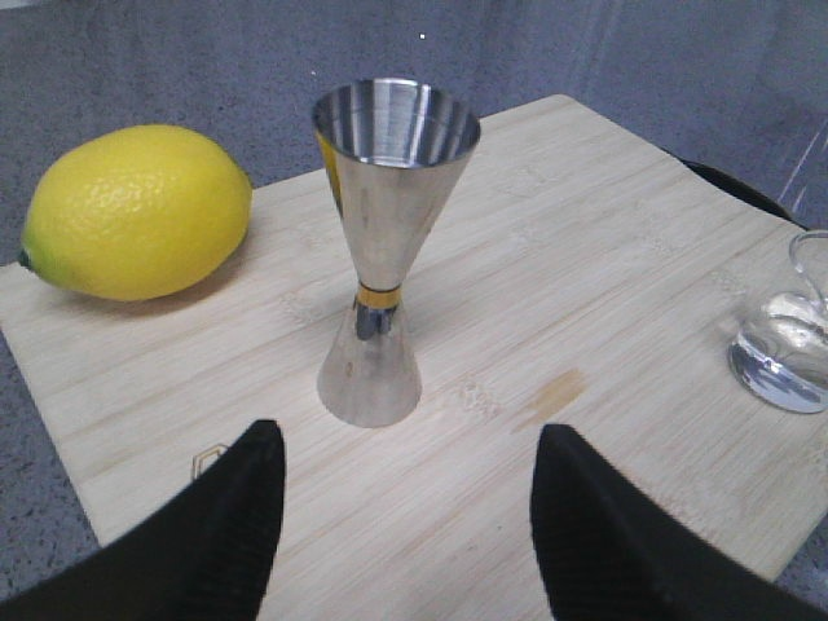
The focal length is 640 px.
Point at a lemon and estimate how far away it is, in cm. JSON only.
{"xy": [139, 212], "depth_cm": 23.3}
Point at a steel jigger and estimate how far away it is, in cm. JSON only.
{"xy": [397, 139], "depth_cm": 19.3}
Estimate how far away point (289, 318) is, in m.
0.276
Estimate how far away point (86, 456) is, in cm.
21.8
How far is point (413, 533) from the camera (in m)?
0.212
